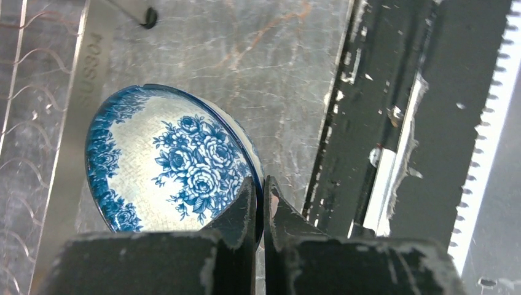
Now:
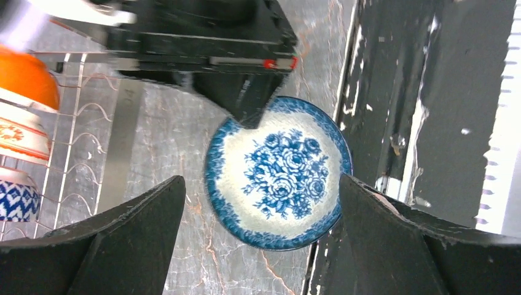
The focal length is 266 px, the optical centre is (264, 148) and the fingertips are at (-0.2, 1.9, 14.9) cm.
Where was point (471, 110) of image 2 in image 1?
[467, 86]
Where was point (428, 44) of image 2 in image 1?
[433, 16]
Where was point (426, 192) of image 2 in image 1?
[419, 163]
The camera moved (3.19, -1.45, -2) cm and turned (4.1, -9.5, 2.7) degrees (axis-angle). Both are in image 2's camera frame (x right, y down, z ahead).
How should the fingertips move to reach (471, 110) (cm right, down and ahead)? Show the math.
Match in image 1: (467, 86)
Lens distortion: small
Without the rotation = (467, 86) rotated by (-4.1, 9.5, -2.7) degrees = (540, 86)
Disparity in x = 540 - 471 = 69 px
Pixels from centre = 540 - 264 = 276 px
Depth = (focal length * move right - pixels from centre * move ahead) / disparity = (266 * 3.19 - 276 * (-2)) / 69 = (848.54 - (-552)) / 69 = 1400.54 / 69 = 20.3 cm
Right of the camera ≈ 16.0 cm
Down from the camera ≈ -2.9 cm
Offset = (right, down, depth) - fingertips = (16.0, -2.9, 20.3) - (-0.2, 1.9, 14.9) = (16.2, -4.8, 5.4) cm
Between the fingers? no
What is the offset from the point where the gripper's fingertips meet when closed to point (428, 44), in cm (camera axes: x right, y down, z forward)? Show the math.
Match in image 1: (433, 16)
Lens distortion: small
Without the rotation = (433, 16) rotated by (-4.1, 9.5, -2.7) degrees = (488, 14)
Disparity in x = 488 - 428 = 60 px
Pixels from centre = 488 - 264 = 224 px
Depth = (focal length * move right - pixels from centre * move ahead) / disparity = (266 * 3.19 - 224 * (-2)) / 60 = (848.54 - (-448)) / 60 = 1296.54 / 60 = 21.6 cm
Right of the camera ≈ 13.4 cm
Down from the camera ≈ -8.6 cm
Offset = (right, down, depth) - fingertips = (13.4, -8.6, 21.6) - (-0.2, 1.9, 14.9) = (13.6, -10.5, 6.7) cm
Between the fingers? no
